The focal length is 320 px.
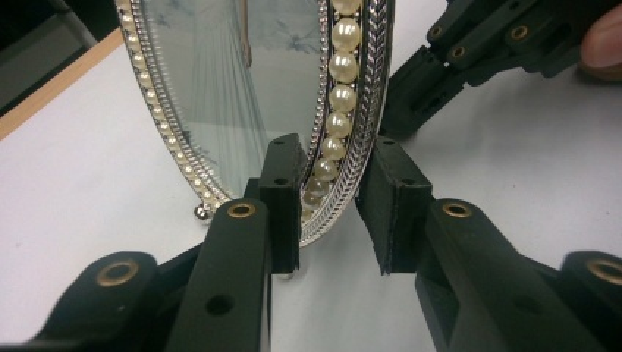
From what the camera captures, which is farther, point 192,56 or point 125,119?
point 125,119

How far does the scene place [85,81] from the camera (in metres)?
0.317

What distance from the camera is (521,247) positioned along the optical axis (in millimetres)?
133

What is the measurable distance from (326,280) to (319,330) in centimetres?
2.1

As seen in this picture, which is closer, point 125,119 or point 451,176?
point 451,176

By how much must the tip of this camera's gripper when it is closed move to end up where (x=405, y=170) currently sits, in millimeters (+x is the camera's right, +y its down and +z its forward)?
(20, 3, -25)

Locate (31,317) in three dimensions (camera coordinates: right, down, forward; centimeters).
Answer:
(-14.5, 7.3, 16.4)

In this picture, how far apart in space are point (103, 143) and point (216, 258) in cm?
23.7

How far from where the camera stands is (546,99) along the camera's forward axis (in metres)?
0.178

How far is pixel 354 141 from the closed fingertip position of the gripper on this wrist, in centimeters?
2.1

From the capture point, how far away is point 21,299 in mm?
172

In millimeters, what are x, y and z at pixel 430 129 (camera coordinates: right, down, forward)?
(68, -27, 182)

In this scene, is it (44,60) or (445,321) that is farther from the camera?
(44,60)

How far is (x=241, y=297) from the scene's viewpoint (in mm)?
53

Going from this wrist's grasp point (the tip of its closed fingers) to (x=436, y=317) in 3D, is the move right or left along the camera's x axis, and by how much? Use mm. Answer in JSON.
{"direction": "right", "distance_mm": 23}

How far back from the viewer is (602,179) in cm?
14.3

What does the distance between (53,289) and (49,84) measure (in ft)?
1.024

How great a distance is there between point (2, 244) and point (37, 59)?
6.328 feet

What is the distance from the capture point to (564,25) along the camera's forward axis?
0.115 metres

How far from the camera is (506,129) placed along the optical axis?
171mm

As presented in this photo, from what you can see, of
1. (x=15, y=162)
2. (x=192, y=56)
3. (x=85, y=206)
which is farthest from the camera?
(x=15, y=162)

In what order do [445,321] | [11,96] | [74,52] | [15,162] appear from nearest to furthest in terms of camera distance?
[445,321] < [15,162] < [11,96] < [74,52]

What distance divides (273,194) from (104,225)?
16.3cm

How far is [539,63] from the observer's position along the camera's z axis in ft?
0.401

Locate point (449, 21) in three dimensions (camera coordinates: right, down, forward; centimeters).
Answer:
(6.3, -7.1, 14.4)

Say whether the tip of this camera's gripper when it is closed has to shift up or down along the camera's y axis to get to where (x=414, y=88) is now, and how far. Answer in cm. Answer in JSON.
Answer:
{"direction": "up", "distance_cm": 3.5}

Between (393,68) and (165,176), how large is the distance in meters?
0.172
